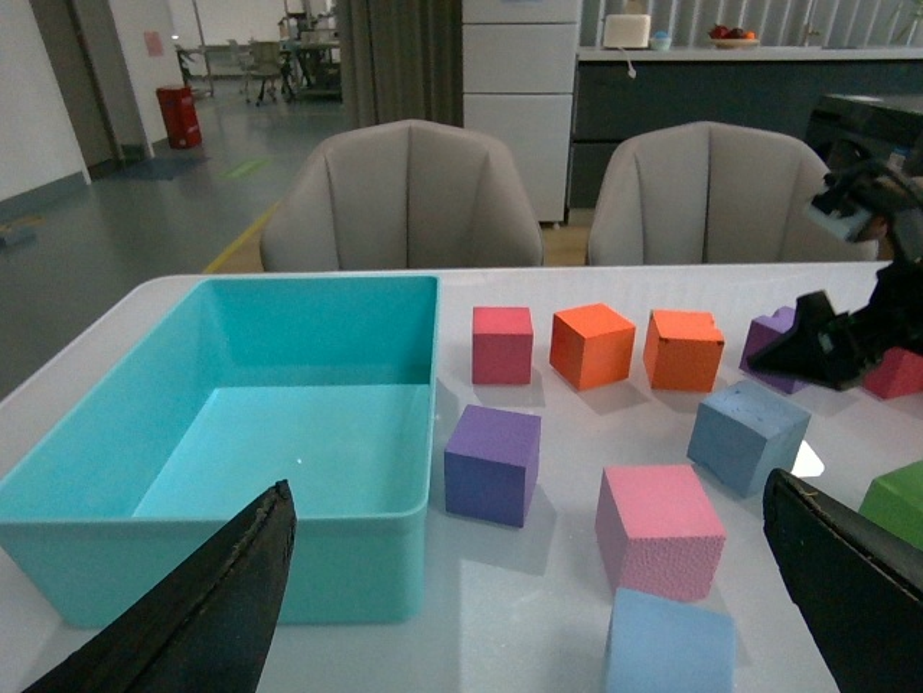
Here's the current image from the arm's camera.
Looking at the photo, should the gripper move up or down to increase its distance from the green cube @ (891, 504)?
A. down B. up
B
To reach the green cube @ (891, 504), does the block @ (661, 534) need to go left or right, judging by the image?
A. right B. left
A
